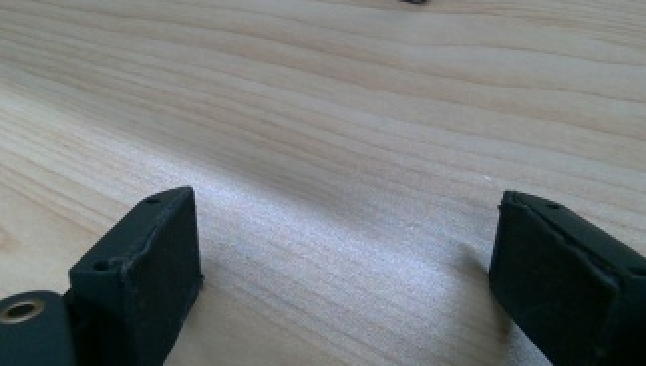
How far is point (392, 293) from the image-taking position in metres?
0.102

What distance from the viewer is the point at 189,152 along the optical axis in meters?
0.121

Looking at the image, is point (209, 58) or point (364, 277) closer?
point (364, 277)

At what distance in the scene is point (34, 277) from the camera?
3.99 inches

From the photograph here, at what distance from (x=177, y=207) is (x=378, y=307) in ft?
0.167

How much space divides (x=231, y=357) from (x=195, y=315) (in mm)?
13

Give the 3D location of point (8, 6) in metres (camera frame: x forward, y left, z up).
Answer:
(0.150, 0.110, 0.062)

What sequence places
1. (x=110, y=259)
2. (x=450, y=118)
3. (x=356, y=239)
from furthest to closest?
(x=450, y=118)
(x=356, y=239)
(x=110, y=259)

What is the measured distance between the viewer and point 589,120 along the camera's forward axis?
0.130 m

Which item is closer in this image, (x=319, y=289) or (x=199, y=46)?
(x=319, y=289)

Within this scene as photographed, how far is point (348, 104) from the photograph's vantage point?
131 mm

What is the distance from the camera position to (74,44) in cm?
14.1

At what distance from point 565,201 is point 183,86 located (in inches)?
4.48

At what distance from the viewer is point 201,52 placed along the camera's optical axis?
0.140 meters

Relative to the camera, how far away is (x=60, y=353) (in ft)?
0.168

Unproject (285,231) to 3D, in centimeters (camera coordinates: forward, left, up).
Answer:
(10.9, 1.0, -1.2)

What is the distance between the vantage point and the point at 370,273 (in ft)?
0.343

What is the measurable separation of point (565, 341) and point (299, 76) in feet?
0.331

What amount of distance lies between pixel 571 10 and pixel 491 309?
11.5 centimetres

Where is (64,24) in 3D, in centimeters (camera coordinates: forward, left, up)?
(14.6, 8.8, 5.4)

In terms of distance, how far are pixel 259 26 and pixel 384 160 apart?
65 mm

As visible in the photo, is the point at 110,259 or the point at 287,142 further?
the point at 287,142

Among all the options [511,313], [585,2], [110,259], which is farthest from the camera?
[585,2]
